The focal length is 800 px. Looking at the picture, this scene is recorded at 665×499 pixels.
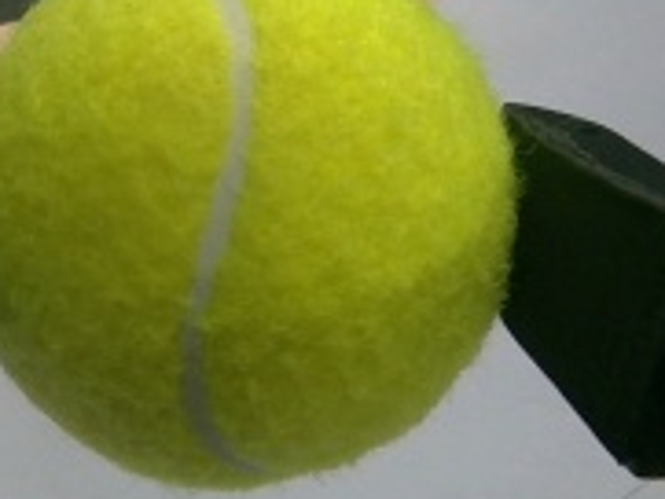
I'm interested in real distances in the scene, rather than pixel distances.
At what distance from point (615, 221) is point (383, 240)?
2.6cm

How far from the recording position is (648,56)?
56.1cm

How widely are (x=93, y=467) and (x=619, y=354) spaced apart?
0.215m

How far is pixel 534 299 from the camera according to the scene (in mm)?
103

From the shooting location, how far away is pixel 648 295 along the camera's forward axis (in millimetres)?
87

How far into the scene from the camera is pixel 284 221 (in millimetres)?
77

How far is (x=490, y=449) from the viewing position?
0.314 metres

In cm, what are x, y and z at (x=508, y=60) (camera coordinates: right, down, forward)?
(10.5, -11.7, 51.9)

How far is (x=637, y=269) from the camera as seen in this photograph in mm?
88

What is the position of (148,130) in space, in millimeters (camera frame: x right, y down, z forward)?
(-18, -12, 75)

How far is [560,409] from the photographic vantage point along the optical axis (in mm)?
336

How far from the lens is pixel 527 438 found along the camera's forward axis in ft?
1.057

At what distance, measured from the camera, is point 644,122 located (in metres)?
0.503

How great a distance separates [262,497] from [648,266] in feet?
0.695

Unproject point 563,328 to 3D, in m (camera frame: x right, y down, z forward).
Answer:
(0.026, 0.009, 0.098)

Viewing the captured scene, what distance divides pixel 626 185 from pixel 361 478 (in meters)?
0.220

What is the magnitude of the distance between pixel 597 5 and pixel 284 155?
579 millimetres
